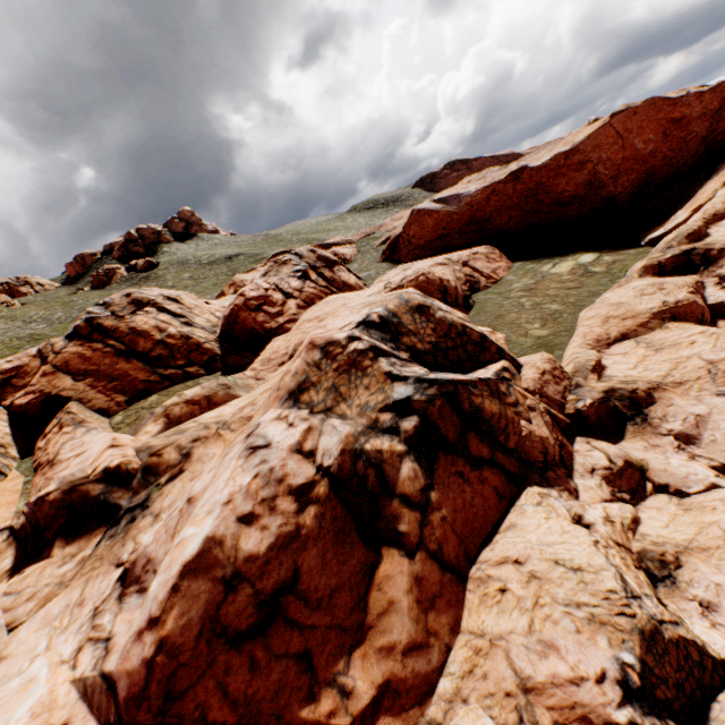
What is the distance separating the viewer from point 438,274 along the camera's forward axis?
2634cm

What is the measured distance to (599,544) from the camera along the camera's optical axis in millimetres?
8016

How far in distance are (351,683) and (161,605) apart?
396 cm

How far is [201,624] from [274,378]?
41.9 ft

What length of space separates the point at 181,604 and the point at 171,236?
283 feet

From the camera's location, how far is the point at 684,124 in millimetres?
35094

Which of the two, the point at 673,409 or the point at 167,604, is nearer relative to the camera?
the point at 167,604

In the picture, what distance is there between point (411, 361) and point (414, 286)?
14811mm

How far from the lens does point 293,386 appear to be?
11.9 meters

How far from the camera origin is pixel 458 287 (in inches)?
1030

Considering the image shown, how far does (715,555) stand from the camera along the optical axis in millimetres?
8633

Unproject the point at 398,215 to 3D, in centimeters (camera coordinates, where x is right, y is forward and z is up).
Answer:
(634, 6444, 2608)

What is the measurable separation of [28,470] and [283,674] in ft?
75.0

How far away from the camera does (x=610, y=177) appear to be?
35.2 metres

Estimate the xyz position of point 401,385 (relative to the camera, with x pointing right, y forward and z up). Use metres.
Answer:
(1.14, 10.54, -0.68)

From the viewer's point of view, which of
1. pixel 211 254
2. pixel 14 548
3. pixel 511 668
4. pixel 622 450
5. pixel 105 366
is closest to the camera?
pixel 511 668

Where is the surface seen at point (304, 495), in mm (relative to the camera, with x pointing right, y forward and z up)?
(-1417, 8805, -3233)

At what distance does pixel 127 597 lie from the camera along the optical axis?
10.5 m

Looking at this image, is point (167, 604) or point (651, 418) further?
point (651, 418)

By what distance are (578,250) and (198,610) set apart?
36000 mm

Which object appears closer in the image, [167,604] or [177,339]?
[167,604]

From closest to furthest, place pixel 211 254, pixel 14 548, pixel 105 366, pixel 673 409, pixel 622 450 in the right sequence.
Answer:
pixel 622 450 → pixel 673 409 → pixel 14 548 → pixel 105 366 → pixel 211 254

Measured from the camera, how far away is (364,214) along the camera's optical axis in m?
75.9
